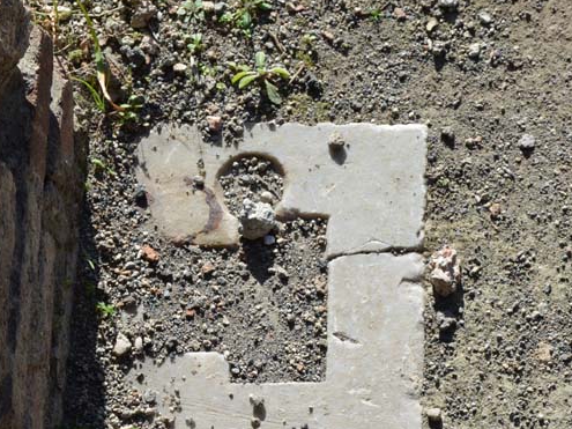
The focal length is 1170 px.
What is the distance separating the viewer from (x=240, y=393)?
3.49 meters

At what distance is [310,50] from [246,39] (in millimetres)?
203

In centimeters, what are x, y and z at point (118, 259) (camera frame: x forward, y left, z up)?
(362, 51, -14)

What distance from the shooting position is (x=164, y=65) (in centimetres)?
374

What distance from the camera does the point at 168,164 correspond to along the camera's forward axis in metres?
3.68

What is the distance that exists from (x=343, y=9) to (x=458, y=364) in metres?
1.18

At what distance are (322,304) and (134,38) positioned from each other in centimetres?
103

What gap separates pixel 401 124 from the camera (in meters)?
3.62

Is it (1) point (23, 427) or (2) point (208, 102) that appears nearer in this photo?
(1) point (23, 427)

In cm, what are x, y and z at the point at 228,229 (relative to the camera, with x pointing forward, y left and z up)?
(362, 18, -5)

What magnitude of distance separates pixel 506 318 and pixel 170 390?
1.02 metres

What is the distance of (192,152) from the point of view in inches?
145

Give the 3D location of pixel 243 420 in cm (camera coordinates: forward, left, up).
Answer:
(347, 13, -61)

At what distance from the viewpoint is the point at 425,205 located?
3.56m

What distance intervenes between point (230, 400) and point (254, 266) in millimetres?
412

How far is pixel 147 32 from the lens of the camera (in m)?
3.79

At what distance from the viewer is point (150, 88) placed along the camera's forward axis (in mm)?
3724

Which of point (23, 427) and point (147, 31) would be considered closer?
point (23, 427)

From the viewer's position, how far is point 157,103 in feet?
12.2

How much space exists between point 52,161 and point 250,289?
0.69 meters
